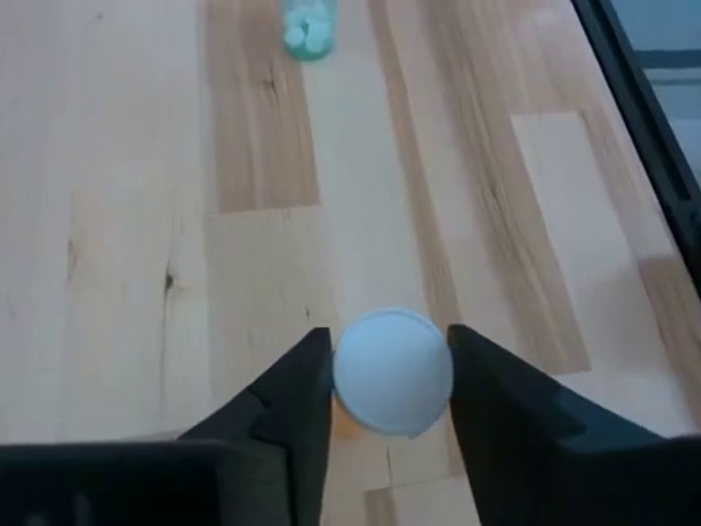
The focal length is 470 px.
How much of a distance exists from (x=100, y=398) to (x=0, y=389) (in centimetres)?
3.0

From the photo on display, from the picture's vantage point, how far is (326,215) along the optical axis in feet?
0.583

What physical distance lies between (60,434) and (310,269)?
0.305 ft

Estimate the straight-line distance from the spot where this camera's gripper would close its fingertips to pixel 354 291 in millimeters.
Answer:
59

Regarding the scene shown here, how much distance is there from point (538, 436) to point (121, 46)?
215mm

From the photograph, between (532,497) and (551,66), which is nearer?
(532,497)

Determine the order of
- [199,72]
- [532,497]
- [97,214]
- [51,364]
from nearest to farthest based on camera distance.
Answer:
[532,497] → [51,364] → [97,214] → [199,72]

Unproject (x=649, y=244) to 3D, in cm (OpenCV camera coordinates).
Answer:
(11.9, -0.7, 19.0)

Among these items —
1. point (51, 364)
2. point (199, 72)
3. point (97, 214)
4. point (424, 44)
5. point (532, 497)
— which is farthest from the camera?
point (424, 44)

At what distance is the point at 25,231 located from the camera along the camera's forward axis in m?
0.162

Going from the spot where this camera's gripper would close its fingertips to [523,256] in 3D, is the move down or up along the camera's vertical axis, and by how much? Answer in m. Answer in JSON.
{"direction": "up", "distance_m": 0.023}

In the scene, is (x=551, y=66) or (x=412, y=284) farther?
(x=551, y=66)

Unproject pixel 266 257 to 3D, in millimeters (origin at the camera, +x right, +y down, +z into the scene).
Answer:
(-30, -2, 169)

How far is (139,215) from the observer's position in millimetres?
169

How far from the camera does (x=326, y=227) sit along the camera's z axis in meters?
0.176

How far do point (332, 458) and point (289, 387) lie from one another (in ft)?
0.269

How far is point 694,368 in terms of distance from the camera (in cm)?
17.2

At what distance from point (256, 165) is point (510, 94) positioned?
11.8 cm

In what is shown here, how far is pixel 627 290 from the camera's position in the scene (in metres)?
0.181

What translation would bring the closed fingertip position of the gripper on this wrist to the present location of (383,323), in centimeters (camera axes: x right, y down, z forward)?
(-0.1, -0.7, -0.9)

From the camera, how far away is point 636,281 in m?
0.183

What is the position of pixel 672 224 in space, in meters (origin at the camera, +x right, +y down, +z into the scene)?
(0.132, -0.016, 0.196)

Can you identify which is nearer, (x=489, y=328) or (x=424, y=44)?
(x=489, y=328)

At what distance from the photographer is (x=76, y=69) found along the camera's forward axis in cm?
19.0

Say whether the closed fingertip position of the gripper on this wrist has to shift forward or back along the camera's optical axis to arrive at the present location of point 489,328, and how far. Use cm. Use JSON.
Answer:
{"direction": "forward", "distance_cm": 5.9}

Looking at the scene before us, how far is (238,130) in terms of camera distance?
0.188 meters

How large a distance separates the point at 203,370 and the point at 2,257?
0.262ft
